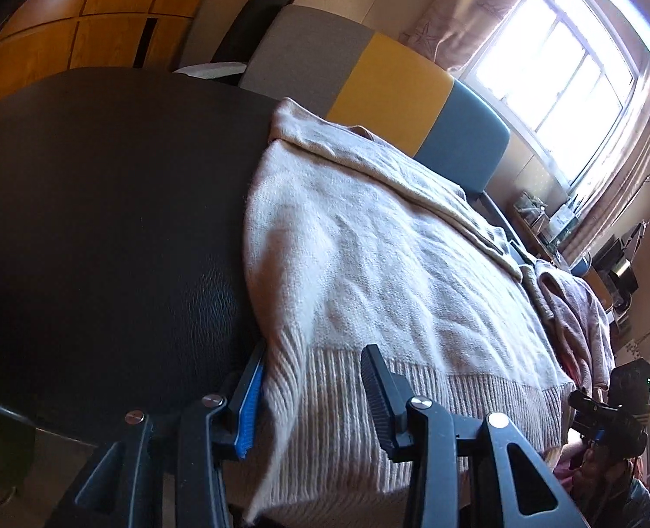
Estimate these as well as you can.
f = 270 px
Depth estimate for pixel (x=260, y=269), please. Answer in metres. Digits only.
0.168
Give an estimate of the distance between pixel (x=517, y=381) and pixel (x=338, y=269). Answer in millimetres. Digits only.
224
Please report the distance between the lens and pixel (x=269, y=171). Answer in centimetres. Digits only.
24.3
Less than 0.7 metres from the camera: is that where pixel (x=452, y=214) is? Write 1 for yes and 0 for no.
1
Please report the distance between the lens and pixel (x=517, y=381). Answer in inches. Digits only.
8.1
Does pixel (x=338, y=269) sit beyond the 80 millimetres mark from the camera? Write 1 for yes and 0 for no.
1
